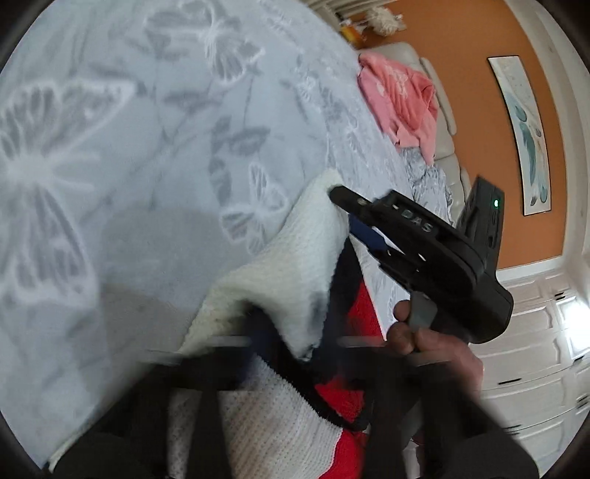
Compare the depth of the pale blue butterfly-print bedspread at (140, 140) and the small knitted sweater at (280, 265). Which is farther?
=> I think the small knitted sweater.
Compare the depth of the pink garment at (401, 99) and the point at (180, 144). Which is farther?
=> I think the pink garment at (401, 99).
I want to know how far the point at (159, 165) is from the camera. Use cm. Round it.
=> It's roughly 10 cm from the lens.
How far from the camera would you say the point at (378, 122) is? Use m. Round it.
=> Looks like 0.71 m.
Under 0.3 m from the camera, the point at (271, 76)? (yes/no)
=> Yes.
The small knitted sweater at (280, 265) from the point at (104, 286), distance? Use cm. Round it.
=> ~10 cm
